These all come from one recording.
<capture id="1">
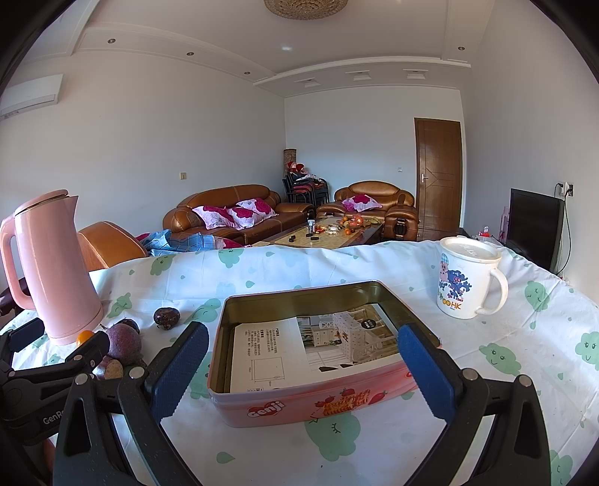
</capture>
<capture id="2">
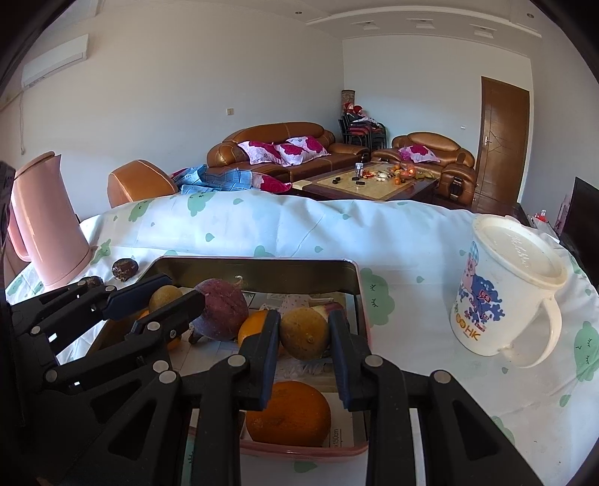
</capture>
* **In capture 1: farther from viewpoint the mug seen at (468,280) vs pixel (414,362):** the mug seen at (468,280)
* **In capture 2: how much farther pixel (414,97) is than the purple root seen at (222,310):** 272 centimeters
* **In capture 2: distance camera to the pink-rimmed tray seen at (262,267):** 21 centimeters
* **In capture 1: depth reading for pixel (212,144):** 286 centimeters
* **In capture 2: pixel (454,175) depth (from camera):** 235 centimeters
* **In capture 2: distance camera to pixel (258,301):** 22 centimeters
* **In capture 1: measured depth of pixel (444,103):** 291 centimeters
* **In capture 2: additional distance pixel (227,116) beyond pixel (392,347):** 218 centimeters
